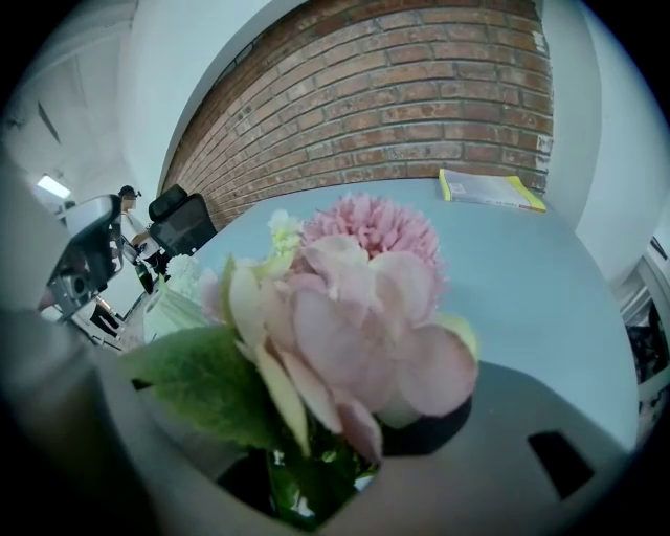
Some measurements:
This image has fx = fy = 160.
Check whether the distance from the camera to the surface at column 292, row 133 exceeds 100 centimetres. Write 1 for yes and 0 for no. -> 0
Check whether the distance from the camera to the surface at column 454, row 262 exceeds 30 centimetres. Write 1 for yes and 0 for no. -> 0
Check whether the distance from the camera to the surface at column 207, row 221 exceeds 200 centimetres. Write 1 for yes and 0 for no. -> 0
Check whether the distance from the camera to the surface at column 317, row 193 exceeds 42 centimetres. Write 1 for yes and 0 for no. -> 1
Check whether the distance from the camera to the surface at column 445, row 303 exceeds 8 centimetres. Write 1 for yes and 0 for no. -> 1
Check whether the distance from the camera to the surface at column 417, row 141 exceeds 60 centimetres. Write 1 for yes and 0 for no. -> 0
please estimate depth for the surface at column 426, row 177
Reply in plain English. -> It's about 43.6 centimetres away.
